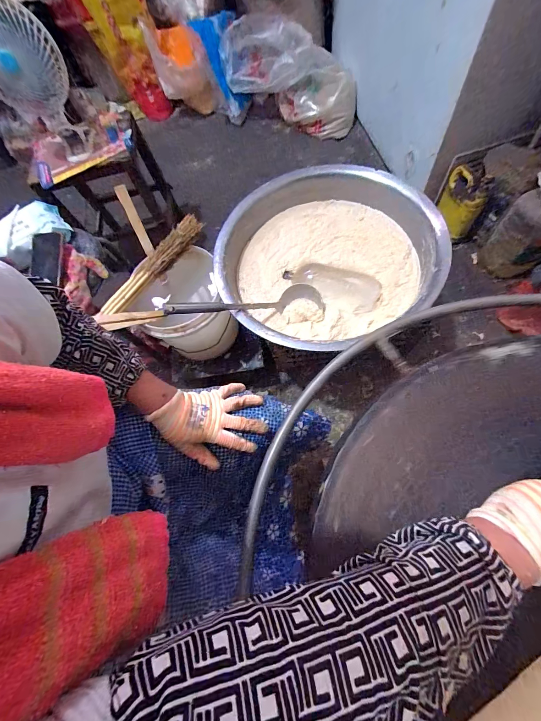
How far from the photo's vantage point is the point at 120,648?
20.5cm

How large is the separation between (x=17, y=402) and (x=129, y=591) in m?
0.159

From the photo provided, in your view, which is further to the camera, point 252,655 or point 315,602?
point 315,602

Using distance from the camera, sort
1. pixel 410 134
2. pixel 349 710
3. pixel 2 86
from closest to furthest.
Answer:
1. pixel 349 710
2. pixel 2 86
3. pixel 410 134

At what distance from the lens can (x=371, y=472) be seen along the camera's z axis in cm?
38.3

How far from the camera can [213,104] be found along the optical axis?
147.7cm

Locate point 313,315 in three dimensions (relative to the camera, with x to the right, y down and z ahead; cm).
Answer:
(10.5, -11.0, 72.6)

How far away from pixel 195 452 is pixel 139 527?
0.205m

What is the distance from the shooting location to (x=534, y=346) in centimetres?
40.2

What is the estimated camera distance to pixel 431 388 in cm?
40.5

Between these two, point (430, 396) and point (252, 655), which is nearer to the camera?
point (252, 655)

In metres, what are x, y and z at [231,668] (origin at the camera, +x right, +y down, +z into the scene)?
(-0.023, 0.185, 0.178)

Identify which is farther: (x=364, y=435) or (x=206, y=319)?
(x=206, y=319)

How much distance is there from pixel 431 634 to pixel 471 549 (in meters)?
0.080

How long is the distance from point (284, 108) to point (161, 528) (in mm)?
1727

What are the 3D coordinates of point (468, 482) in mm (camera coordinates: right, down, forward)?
(241, 149, 361)

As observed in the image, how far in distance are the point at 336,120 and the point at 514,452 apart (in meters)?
1.564

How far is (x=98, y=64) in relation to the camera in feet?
5.280

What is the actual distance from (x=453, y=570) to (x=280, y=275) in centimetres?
68.3

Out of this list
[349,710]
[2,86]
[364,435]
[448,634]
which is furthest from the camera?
[2,86]

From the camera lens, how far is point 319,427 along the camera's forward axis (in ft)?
1.724

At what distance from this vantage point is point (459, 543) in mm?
258

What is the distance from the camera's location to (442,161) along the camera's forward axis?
1.030m
